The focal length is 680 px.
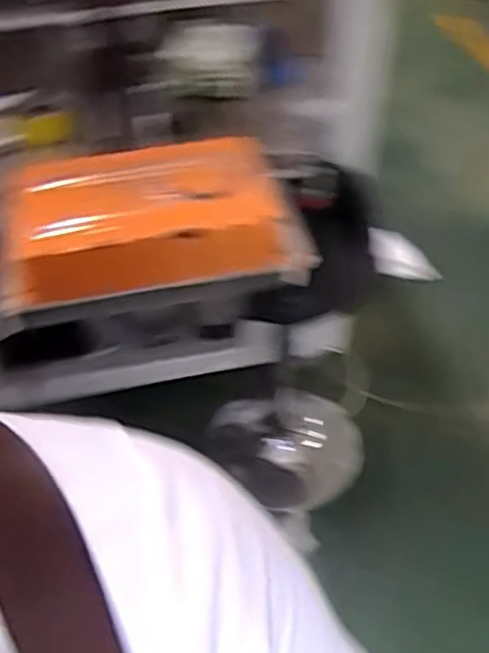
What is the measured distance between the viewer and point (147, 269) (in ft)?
2.974

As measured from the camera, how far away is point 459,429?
1.844 metres

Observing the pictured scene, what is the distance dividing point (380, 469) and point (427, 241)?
1008 mm

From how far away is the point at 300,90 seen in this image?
1.400m

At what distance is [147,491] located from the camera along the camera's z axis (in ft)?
0.758

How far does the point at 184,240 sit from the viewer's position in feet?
2.886

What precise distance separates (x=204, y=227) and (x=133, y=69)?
1.481 ft

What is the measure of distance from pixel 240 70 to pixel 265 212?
0.420m

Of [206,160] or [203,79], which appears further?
[203,79]

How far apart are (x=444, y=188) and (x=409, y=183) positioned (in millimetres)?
146

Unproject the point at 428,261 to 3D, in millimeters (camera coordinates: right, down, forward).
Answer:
(634, -224, 2338)

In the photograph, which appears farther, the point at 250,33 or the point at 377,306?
the point at 377,306

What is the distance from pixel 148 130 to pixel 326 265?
438 millimetres

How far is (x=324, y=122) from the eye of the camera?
141.6 cm

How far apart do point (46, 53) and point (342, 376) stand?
1.107 metres

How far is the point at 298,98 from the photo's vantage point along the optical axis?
1392 mm

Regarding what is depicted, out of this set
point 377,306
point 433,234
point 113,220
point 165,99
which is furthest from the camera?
point 433,234

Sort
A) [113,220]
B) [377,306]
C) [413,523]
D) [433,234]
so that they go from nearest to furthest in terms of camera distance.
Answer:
[113,220] → [413,523] → [377,306] → [433,234]

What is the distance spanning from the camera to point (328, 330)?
174.0 cm

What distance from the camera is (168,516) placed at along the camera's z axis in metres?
0.228

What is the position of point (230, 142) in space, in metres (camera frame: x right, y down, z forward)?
(-0.021, -0.271, 1.006)

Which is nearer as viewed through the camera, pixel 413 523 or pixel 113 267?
pixel 113 267

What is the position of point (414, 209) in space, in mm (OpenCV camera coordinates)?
(634, -436, 2533)
